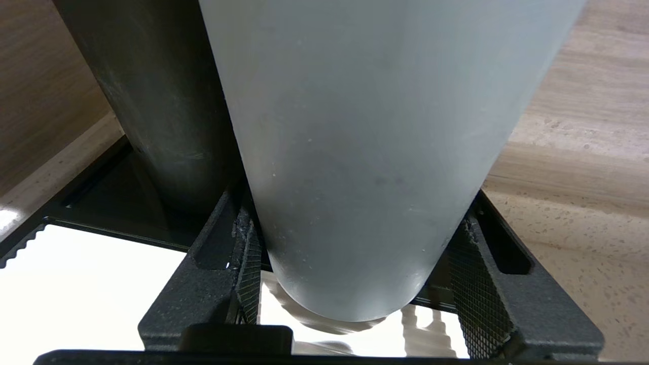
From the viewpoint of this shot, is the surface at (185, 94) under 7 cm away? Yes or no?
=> no
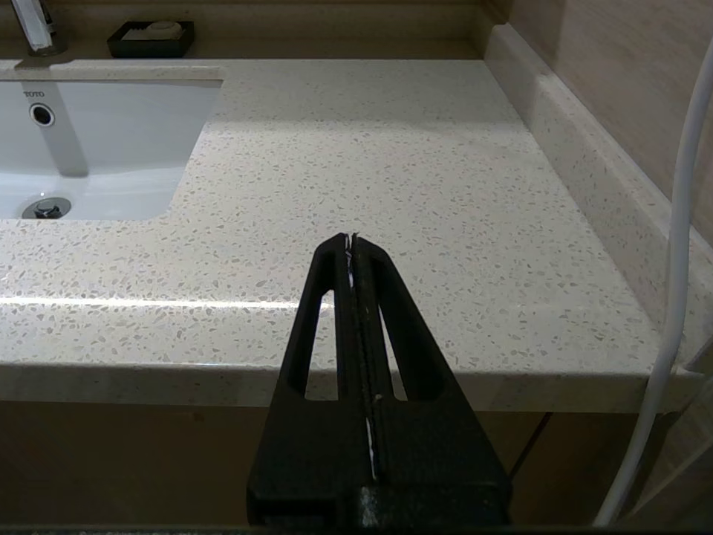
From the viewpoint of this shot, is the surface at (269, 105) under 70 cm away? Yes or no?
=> yes
